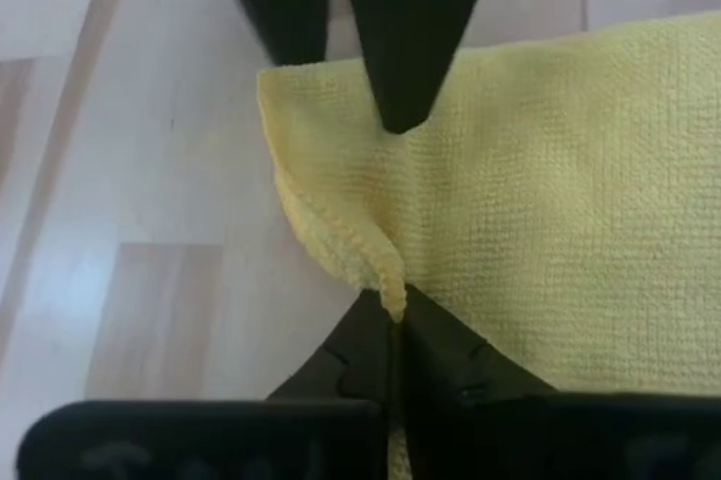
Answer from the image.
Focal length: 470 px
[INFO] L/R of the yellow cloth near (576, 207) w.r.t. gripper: right
